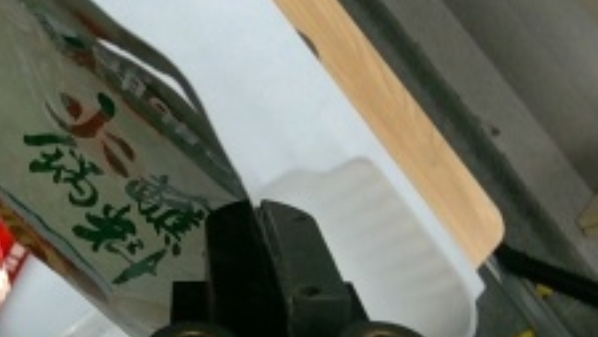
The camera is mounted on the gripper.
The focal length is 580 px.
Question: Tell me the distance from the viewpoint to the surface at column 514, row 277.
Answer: 141.4 centimeters.

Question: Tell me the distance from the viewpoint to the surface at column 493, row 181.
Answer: 152.4 centimeters.

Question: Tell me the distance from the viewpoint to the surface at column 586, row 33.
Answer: 200.0 centimeters.

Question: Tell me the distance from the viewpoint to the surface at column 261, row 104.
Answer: 45.4 centimeters.

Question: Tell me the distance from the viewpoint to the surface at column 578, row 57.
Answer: 192.6 centimeters.

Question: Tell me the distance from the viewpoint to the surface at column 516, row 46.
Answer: 179.1 centimeters.

